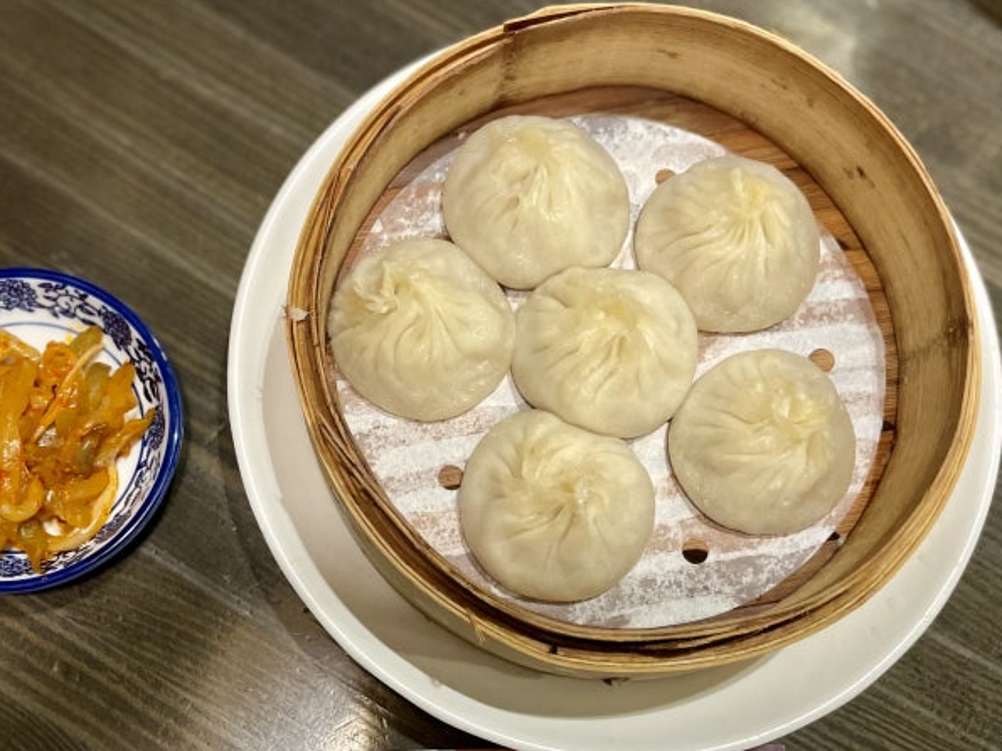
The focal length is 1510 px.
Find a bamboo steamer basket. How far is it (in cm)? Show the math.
Location: (756, 115)
Edges: (413, 74), (923, 534)
Size in pixels = sqrt((923 - 413)^2 + (534 - 74)^2) = 687 px
Physical size: about 21.5 cm
Distance from the camera = focal length * physical size / size in pixels = 1510 * 21.5 / 687 = 47.3 cm
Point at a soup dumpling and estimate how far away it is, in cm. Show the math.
Location: (554, 507)
Edges: (470, 460), (639, 554)
Size in pixels = sqrt((639 - 470)^2 + (554 - 460)^2) = 193 px
Physical size: about 5.8 cm
Distance from the camera = focal length * physical size / size in pixels = 1510 * 5.8 / 193 = 45.4 cm
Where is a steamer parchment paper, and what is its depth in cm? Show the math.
Location: (677, 517)
Edges: (334, 376), (874, 457)
Size in pixels = sqrt((874 - 334)^2 + (457 - 376)^2) = 546 px
Physical size: about 17.5 cm
Distance from the camera = focal length * physical size / size in pixels = 1510 * 17.5 / 546 = 48.4 cm
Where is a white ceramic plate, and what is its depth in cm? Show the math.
Location: (511, 686)
Edges: (234, 436), (874, 679)
Size in pixels = sqrt((874 - 234)^2 + (679 - 436)^2) = 685 px
Physical size: about 21.4 cm
Distance from the camera = focal length * physical size / size in pixels = 1510 * 21.4 / 685 = 47.2 cm
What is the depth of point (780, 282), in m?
0.48
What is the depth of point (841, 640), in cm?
47.4
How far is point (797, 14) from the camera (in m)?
0.60
